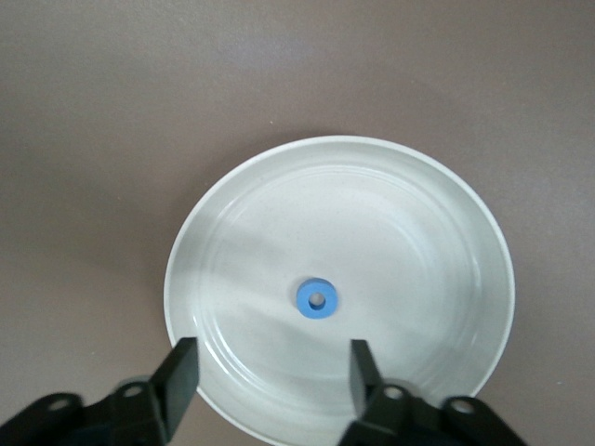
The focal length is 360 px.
Whether the plate at (356, 228) is to the gripper's right.

Yes.

I'd like to know the vertical offset, gripper frame, from my fingers' line to the plate at (356, 228).

5.2cm up.

What forward advance puts the fingertips level with the plate at (356, 228)?

About 5.4cm.

